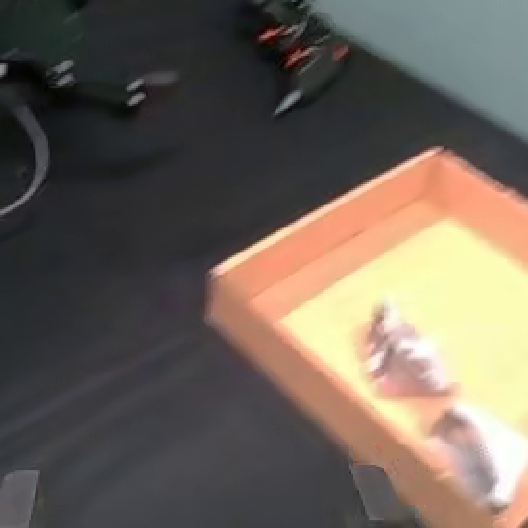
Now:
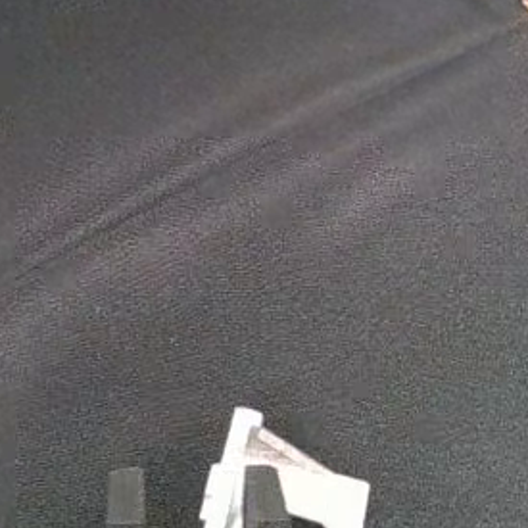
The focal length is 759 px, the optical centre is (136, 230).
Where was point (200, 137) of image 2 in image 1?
out of view
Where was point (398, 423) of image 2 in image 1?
out of view
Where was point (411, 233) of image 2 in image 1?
[125, 486]
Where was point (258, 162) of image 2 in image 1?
[23, 441]
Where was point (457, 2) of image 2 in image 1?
[165, 316]
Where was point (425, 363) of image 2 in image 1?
out of view
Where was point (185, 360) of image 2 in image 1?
out of view
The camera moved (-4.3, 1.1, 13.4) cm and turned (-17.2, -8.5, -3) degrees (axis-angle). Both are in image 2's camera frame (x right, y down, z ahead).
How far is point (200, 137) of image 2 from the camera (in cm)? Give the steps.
Match in image 1: out of view, so can't triangulate
Depth: about 26.6 cm
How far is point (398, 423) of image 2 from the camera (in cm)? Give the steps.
Match in image 1: out of view, so can't triangulate
Depth: about 21.7 cm
